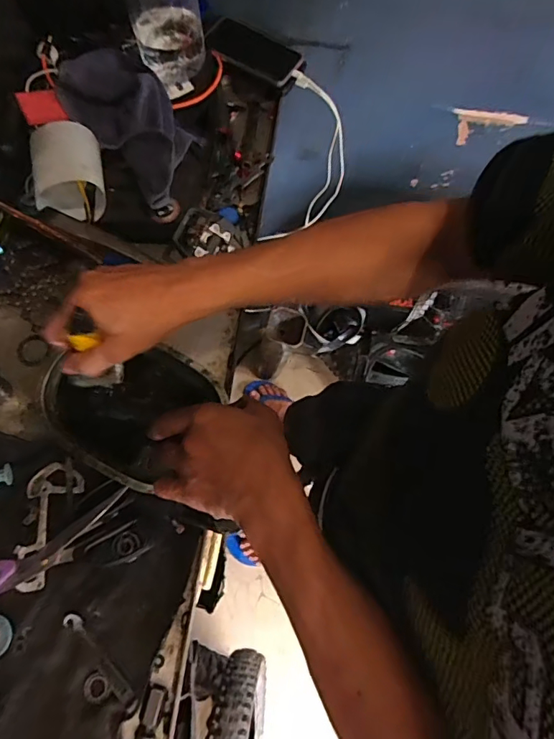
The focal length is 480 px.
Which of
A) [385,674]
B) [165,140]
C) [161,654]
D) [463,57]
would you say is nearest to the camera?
[385,674]

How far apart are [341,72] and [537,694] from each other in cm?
90.1

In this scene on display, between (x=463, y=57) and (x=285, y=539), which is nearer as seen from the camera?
(x=285, y=539)

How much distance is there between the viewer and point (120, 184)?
0.606 m

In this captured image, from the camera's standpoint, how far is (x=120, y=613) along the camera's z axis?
0.479m

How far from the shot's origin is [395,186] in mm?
1075

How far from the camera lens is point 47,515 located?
0.505 m

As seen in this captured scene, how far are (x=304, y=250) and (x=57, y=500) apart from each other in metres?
0.375

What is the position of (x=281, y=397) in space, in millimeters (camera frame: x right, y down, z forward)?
(6, 75, 1412)

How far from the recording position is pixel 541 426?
24.5cm

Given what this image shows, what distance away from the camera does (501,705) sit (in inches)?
9.47

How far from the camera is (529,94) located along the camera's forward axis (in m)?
0.842

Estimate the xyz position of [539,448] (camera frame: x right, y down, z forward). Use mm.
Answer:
(124, 36, 244)

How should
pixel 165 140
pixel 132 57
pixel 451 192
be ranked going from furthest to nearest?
pixel 451 192 → pixel 132 57 → pixel 165 140

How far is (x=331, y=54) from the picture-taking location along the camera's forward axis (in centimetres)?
79.3

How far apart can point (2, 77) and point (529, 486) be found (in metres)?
0.779

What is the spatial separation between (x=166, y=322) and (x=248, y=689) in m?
0.715

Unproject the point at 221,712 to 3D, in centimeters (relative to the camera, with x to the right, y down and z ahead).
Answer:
(-9.1, 52.2, 77.4)

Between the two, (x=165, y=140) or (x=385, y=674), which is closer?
(x=385, y=674)

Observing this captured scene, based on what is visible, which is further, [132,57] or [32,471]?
[132,57]

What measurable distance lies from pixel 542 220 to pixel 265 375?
1.154 metres

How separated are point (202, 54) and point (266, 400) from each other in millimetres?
918

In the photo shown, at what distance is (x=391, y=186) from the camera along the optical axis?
3.523 feet
